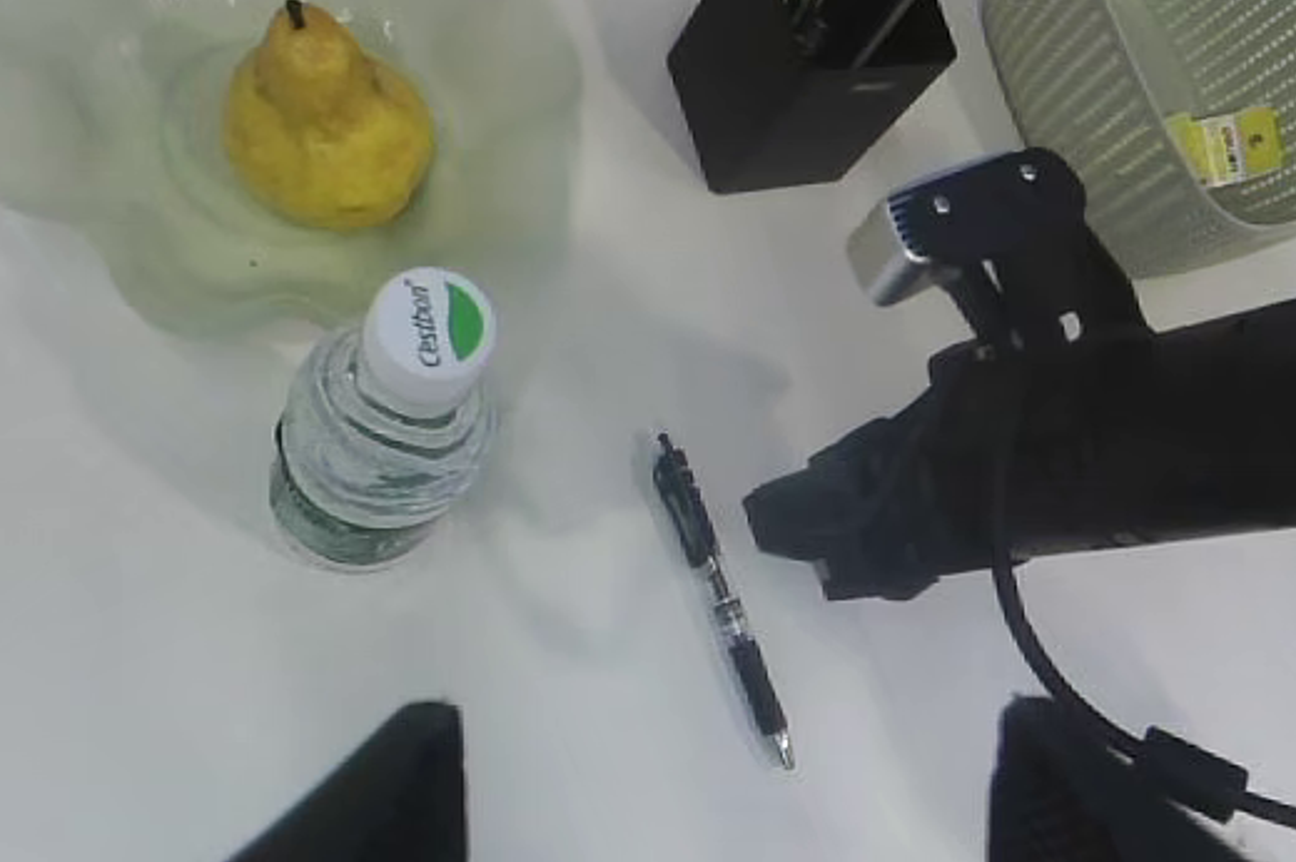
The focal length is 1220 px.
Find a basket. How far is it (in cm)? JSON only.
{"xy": [1170, 6], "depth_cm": 70.4}
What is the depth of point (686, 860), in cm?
47.6
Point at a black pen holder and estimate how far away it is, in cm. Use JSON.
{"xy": [776, 118], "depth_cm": 51.2}
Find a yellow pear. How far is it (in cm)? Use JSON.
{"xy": [327, 130], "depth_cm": 43.8}
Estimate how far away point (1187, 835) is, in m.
0.092
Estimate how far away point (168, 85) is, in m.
0.483
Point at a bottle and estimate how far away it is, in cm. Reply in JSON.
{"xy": [385, 432], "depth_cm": 33.4}
